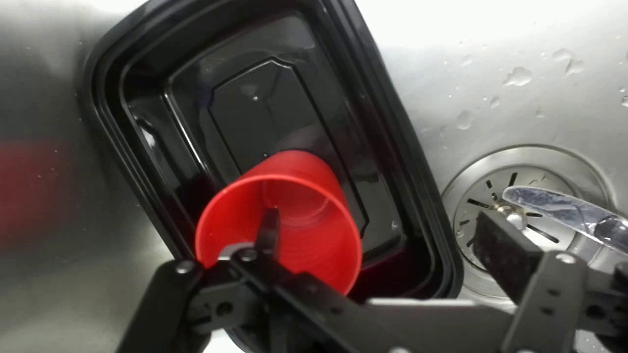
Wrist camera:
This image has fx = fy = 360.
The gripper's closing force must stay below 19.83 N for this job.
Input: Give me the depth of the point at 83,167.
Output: Roughly 0.213 metres
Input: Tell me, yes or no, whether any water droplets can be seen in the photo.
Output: Yes, there are water droplets in view.
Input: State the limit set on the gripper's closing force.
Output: The closing force must stay below 19.83 N.
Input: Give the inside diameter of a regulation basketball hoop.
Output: A regulation basketball hoop is 18 inches, or about 45.7 cm, across on the inside.
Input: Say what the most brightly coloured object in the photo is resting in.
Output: The red cup is resting in a black plastic tray.
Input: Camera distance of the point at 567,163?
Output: Roughly 0.222 metres
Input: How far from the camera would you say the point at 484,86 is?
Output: Roughly 0.213 metres
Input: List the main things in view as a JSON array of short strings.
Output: ["red cup", "black plastic tray", "metal sink", "sink drain", "shiny metal utensil", "black gripper"]
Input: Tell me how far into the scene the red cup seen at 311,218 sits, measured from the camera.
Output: Roughly 0.243 metres
